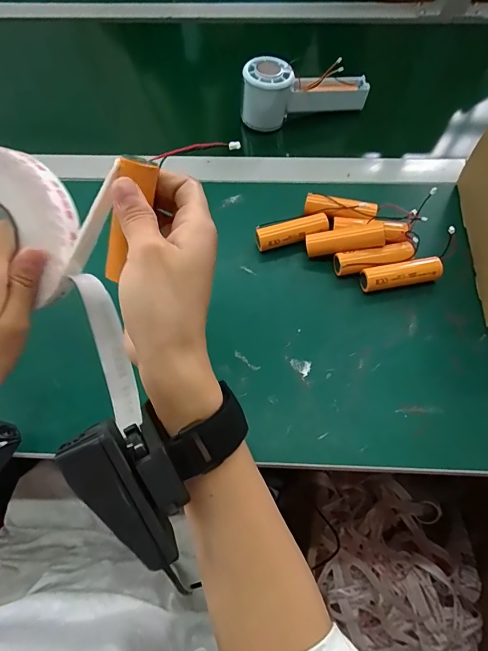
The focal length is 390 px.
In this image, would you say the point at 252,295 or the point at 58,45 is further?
the point at 58,45

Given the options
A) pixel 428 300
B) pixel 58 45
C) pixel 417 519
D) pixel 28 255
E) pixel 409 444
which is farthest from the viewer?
pixel 417 519

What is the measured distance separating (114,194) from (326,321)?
0.715 ft

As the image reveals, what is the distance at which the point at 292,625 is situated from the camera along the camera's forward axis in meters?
0.21

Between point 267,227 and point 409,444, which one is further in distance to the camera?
point 267,227

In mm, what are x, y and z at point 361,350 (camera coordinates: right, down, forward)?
(104, 22, 343)

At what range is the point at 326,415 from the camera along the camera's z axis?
319 millimetres

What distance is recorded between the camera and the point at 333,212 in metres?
0.39

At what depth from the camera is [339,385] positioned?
330 millimetres

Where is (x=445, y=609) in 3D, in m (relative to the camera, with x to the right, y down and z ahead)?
(0.366, 0.517, 0.709)

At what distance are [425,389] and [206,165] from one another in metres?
0.33

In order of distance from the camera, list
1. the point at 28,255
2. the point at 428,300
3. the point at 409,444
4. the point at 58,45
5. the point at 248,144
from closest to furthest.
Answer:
the point at 28,255 < the point at 409,444 < the point at 428,300 < the point at 248,144 < the point at 58,45

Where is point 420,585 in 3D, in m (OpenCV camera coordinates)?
(0.323, 0.475, 0.714)

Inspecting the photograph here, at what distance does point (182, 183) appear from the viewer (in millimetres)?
227

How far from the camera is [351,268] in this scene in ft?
1.20

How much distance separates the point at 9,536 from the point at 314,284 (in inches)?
16.36

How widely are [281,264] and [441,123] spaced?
62.5 cm

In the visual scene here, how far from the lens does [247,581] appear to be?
0.21m

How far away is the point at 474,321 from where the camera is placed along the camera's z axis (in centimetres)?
35.2

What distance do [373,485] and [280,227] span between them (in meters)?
0.62

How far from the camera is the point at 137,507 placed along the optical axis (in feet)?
0.59

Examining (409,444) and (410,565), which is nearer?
(409,444)

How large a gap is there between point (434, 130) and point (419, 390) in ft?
2.27
